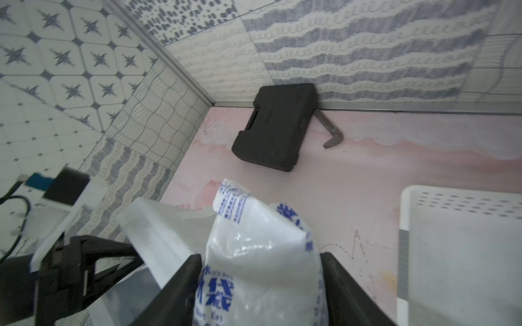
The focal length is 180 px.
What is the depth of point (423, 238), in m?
0.30
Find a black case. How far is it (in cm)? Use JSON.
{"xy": [267, 145], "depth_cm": 47.4}
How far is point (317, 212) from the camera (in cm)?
40.5
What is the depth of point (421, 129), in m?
0.38
